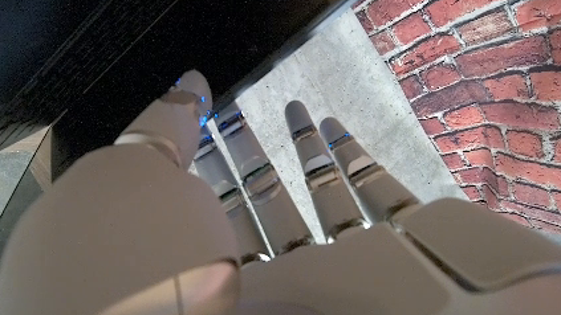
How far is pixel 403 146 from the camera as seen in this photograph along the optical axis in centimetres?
103.9

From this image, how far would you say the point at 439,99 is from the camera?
2.769 ft

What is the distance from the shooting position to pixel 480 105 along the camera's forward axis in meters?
0.777

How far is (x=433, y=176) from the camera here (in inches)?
42.74

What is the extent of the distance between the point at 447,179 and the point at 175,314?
1.220 m

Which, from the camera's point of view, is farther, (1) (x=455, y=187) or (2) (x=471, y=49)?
(1) (x=455, y=187)

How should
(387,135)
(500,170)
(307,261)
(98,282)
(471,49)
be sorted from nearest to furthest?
1. (98,282)
2. (307,261)
3. (471,49)
4. (500,170)
5. (387,135)

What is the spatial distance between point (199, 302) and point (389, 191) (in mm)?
85

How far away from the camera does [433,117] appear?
897 millimetres

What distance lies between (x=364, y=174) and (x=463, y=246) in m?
0.060

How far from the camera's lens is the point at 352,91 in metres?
0.957

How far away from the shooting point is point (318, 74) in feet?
3.006

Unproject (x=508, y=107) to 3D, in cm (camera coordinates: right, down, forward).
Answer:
(51.9, -10.2, 71.9)

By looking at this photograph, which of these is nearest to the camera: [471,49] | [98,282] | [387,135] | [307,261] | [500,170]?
[98,282]

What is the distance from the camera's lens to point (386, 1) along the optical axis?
2.487 ft

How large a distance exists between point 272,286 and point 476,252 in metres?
0.043

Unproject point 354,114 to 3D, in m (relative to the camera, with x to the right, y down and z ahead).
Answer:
(0.233, -0.124, 0.967)

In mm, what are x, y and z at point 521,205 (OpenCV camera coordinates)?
(640, 121, 827)

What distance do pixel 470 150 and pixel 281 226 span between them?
94.4 centimetres

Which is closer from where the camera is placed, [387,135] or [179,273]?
[179,273]

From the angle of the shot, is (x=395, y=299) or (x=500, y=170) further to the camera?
(x=500, y=170)

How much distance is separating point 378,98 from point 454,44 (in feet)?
0.964

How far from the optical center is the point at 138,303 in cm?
4.1
